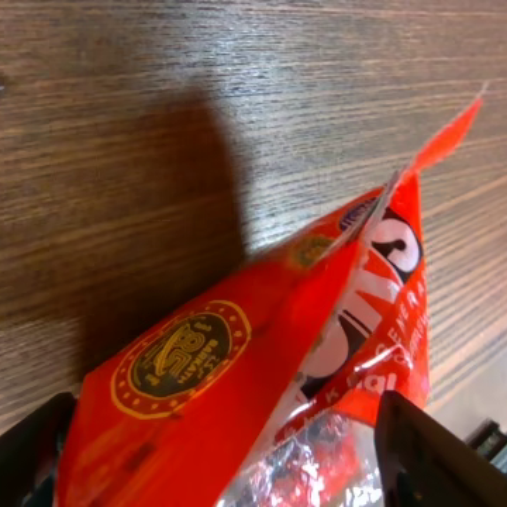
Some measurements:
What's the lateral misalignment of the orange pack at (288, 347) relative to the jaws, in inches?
right by 0.4 inches

